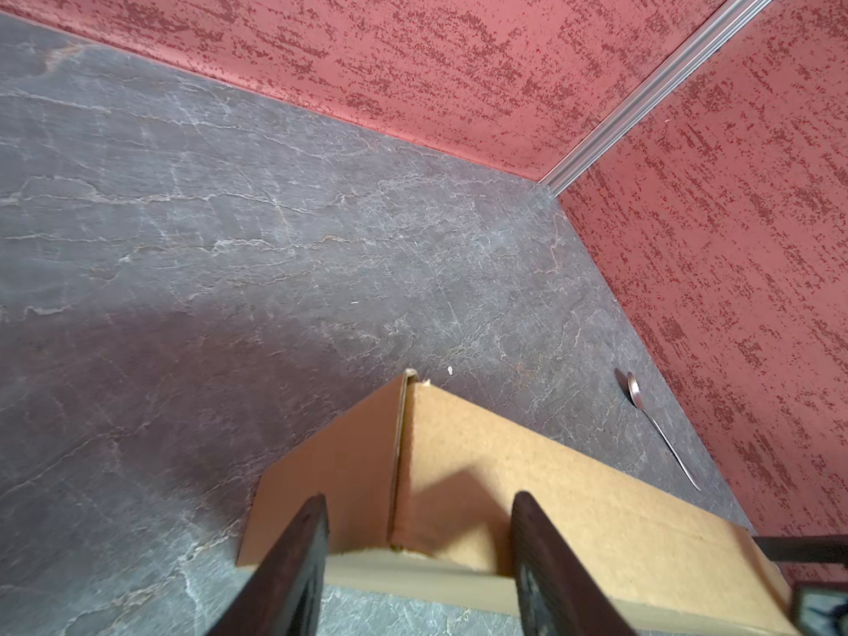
Prompt: In a straight line, how far is the cardboard seen at (420, 465) from the fingertips? Measure in mm.
Response: 16

